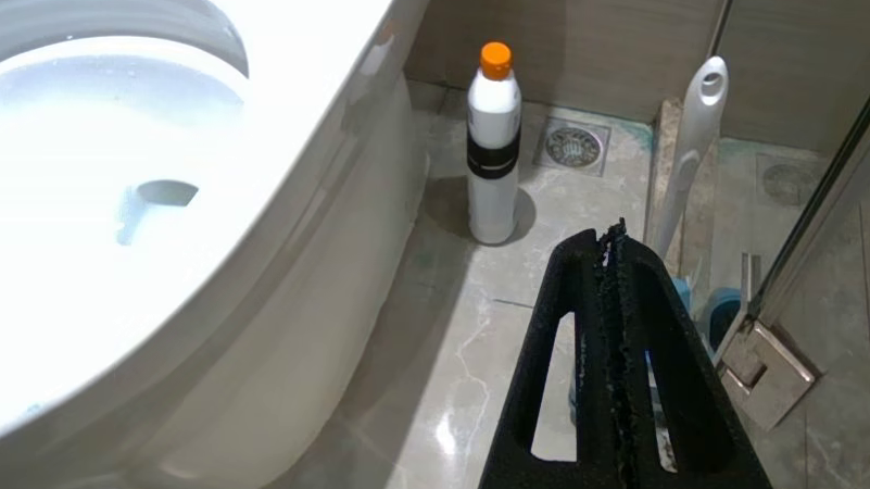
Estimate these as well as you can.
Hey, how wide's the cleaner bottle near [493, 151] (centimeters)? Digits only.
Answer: 5.9
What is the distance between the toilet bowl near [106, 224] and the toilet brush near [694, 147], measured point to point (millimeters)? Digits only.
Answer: 504
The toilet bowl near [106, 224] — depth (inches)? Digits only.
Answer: 24.3
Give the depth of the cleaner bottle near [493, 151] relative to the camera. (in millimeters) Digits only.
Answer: 790
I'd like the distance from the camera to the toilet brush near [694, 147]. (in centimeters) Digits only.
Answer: 48.7
